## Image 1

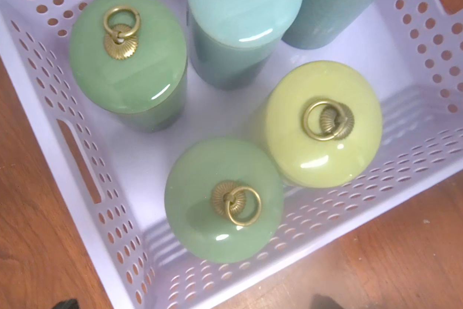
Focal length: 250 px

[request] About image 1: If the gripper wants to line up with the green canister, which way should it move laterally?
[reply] left
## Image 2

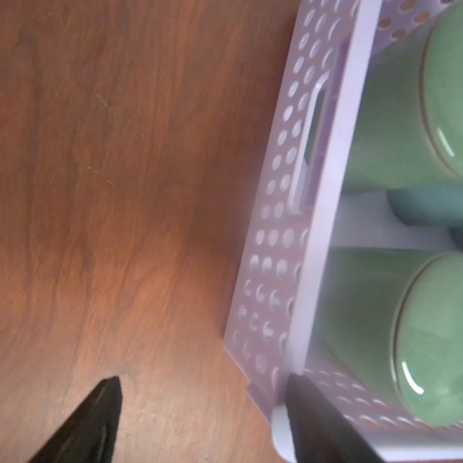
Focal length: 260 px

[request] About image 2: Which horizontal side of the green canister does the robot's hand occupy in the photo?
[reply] left
